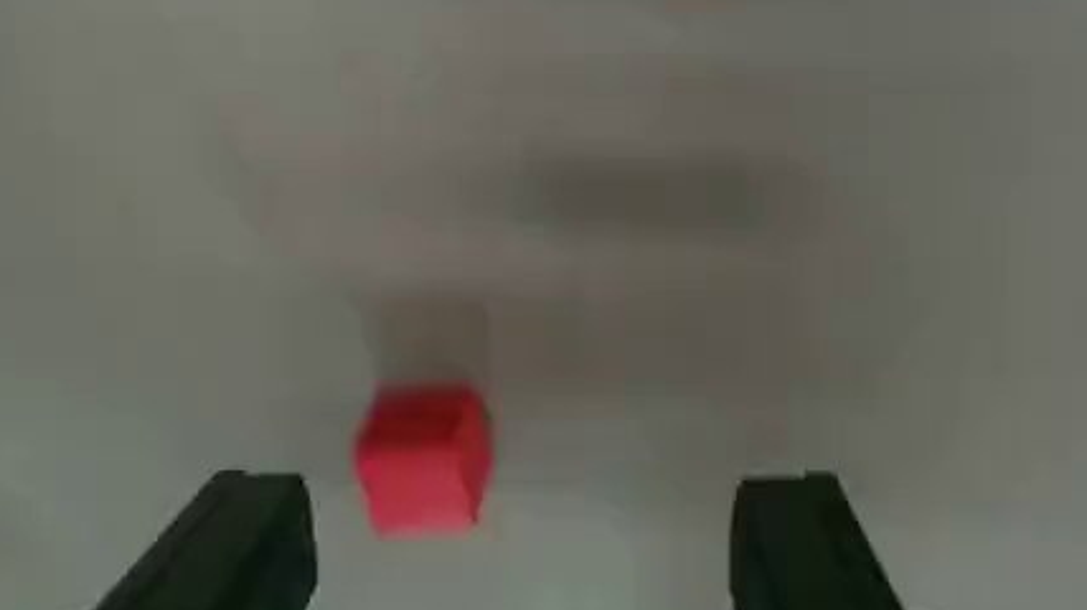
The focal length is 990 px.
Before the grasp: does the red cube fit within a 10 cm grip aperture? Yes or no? yes
